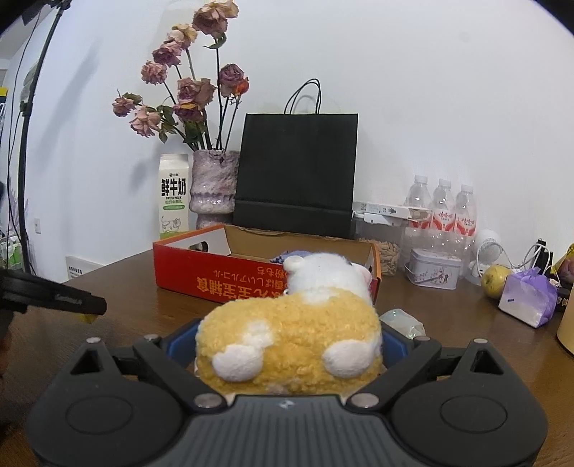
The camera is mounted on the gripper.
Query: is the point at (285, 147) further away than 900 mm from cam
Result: No.
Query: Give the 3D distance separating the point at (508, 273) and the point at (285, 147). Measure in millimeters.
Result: The Euclidean distance from the point at (508, 273) to the point at (285, 147) measures 529 mm.
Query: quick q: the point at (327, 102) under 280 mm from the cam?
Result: No.
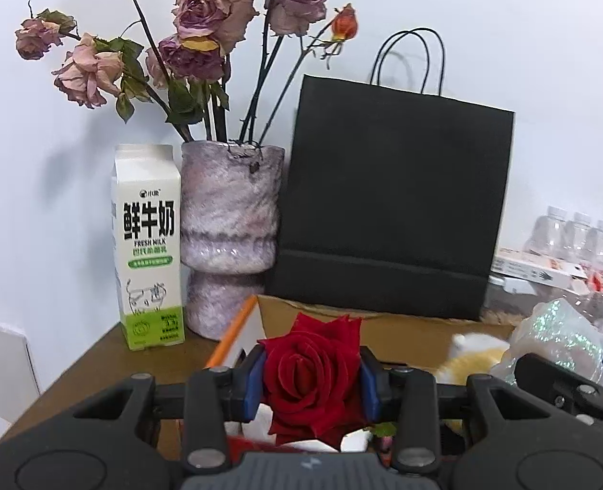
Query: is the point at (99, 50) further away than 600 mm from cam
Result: No.
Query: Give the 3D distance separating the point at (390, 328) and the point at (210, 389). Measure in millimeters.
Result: The Euclidean distance from the point at (390, 328) to the point at (210, 389) measures 340 mm.
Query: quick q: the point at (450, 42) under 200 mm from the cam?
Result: No.
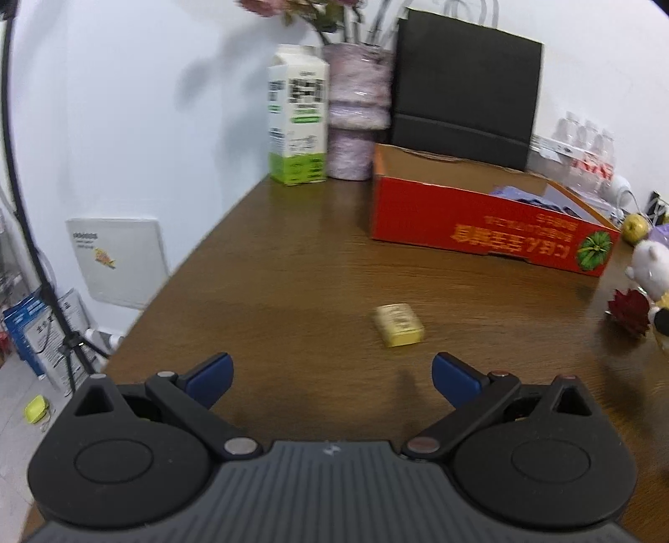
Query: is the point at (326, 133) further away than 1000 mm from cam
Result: No.
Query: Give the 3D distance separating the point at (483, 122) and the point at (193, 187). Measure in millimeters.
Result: The Euclidean distance from the point at (483, 122) to the point at (193, 187) measures 636 mm.
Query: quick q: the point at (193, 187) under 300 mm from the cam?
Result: No.
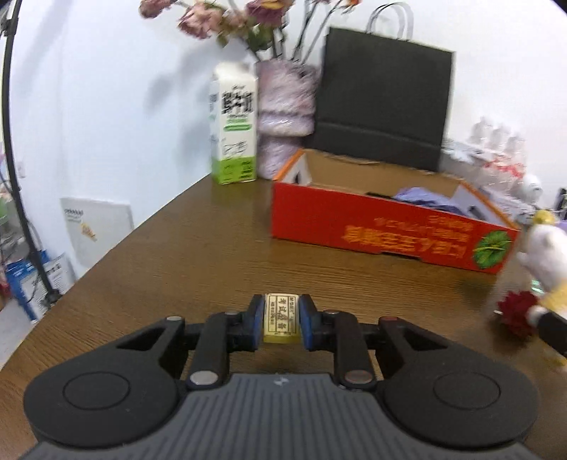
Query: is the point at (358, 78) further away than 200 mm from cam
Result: Yes.
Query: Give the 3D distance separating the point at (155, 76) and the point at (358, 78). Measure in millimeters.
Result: The Euclidean distance from the point at (155, 76) to the point at (358, 78) measures 517 mm.
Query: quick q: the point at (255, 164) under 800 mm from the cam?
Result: Yes.
